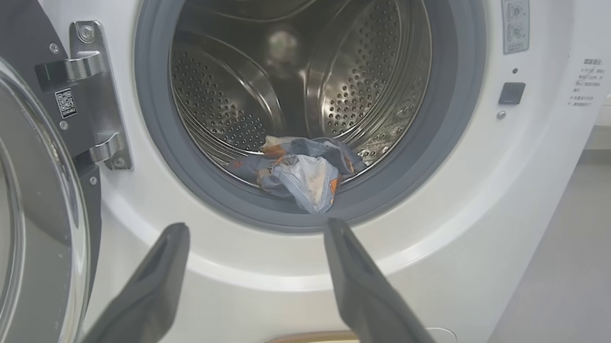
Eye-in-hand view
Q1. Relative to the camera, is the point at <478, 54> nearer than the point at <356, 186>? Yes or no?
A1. Yes

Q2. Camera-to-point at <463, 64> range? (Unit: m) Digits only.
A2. 0.347

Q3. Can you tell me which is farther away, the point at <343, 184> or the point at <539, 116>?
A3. point at <343, 184>

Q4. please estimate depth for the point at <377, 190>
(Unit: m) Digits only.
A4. 0.407

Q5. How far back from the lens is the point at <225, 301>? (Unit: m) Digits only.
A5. 0.420

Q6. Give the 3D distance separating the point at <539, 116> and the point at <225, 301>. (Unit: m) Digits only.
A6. 0.414

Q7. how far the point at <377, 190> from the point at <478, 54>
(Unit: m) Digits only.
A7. 0.168

